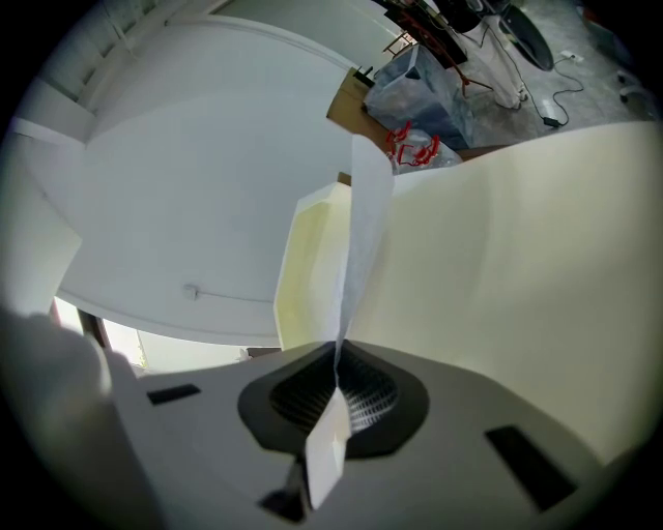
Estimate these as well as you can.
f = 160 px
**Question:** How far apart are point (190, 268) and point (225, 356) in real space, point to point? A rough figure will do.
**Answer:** approximately 116 cm

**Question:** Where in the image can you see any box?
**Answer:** (307, 271)

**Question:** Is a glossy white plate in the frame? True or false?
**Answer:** false

